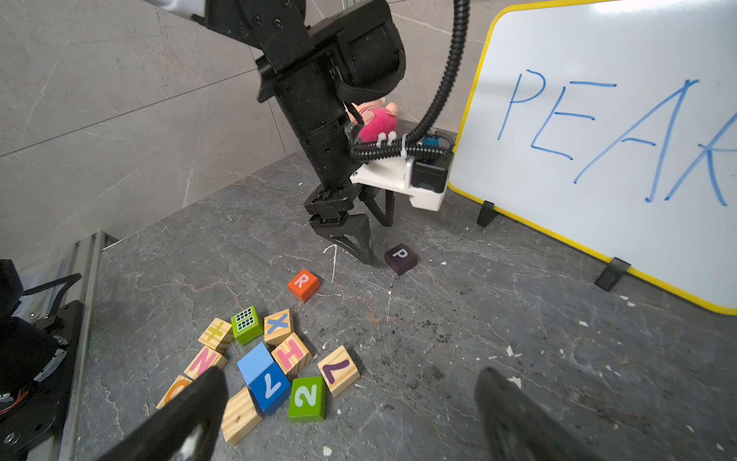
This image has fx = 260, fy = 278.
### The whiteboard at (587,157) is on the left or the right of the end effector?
Right.

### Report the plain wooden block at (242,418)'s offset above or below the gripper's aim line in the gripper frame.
15.2 cm down.

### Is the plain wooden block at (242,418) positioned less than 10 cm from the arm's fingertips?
No.

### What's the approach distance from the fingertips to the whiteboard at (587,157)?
About 20.8 cm.

